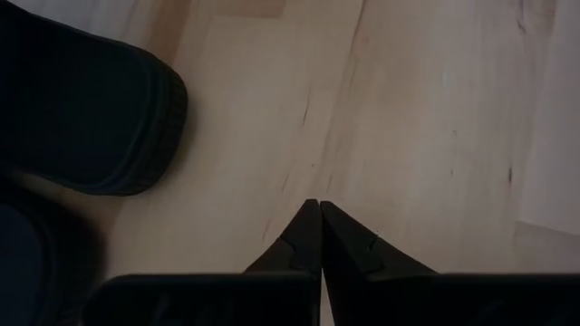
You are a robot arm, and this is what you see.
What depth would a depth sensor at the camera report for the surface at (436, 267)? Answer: ~5.2 inches
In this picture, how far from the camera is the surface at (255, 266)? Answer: ~2.4 inches
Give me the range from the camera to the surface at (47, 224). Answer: ~6.3 inches
